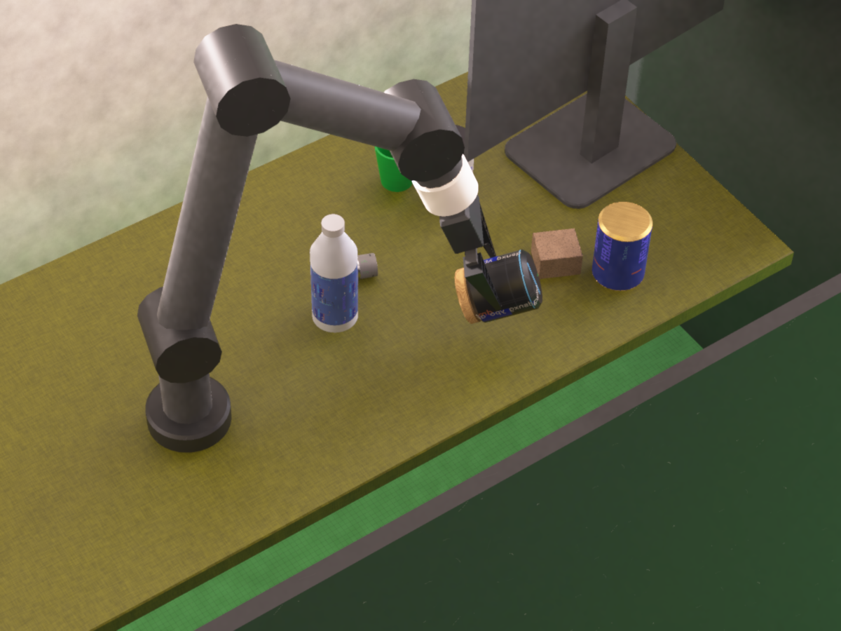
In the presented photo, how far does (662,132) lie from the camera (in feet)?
9.514

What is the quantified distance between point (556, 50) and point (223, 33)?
2.197 feet

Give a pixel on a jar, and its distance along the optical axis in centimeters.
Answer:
(507,285), 251.9 centimeters

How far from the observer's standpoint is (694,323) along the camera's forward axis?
3424 mm

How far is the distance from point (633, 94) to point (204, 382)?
1125 mm

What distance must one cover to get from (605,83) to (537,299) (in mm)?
386

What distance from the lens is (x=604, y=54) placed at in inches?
105.99

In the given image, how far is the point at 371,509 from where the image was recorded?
3202 millimetres

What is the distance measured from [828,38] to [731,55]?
0.799ft

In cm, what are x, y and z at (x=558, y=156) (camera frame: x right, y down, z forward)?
(20.5, -23.5, 286.3)

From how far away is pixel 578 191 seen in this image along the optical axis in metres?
2.817

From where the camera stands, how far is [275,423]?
2.547 metres

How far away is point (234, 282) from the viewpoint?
2.704 meters

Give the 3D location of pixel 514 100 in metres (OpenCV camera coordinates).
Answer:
(0.128, -0.295, 2.658)

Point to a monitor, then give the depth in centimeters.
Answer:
(558, 67), 268.3 centimeters

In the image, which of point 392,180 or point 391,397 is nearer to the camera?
point 391,397

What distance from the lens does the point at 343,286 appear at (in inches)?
101.61

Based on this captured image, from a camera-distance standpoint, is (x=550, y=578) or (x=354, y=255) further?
(x=354, y=255)

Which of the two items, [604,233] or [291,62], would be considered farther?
[291,62]
